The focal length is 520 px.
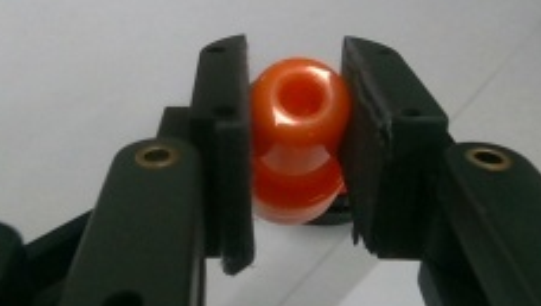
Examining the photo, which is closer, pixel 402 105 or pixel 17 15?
pixel 402 105

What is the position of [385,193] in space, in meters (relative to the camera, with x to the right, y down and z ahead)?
(0.019, 0.007, 0.086)

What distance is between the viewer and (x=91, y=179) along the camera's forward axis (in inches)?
7.08

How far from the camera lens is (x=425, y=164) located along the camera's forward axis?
0.278ft

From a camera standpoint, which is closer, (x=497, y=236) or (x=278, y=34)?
(x=497, y=236)

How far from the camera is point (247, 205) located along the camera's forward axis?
0.086 m

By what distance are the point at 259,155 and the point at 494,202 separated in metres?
0.049

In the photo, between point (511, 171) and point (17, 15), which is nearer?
point (511, 171)

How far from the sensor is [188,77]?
218 mm

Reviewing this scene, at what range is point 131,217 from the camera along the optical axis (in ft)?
0.212

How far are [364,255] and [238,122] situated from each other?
12.1cm

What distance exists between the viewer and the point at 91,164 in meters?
0.183

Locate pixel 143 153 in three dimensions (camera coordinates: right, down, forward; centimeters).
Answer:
(-1.9, 0.0, 7.8)

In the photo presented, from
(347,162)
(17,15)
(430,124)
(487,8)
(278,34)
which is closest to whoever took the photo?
(430,124)

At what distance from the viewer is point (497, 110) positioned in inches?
9.94

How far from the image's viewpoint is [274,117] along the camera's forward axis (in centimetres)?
10.1

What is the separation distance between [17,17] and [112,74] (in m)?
0.051

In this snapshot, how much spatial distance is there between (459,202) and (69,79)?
17.2 centimetres

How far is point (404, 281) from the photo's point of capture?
0.186 meters

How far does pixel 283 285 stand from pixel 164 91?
9.2 centimetres

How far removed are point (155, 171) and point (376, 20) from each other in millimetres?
224

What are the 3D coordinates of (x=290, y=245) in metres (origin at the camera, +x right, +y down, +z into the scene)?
(0.007, 0.032, 0.183)

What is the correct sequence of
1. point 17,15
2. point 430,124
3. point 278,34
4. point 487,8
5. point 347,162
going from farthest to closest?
point 487,8 → point 278,34 → point 17,15 → point 347,162 → point 430,124
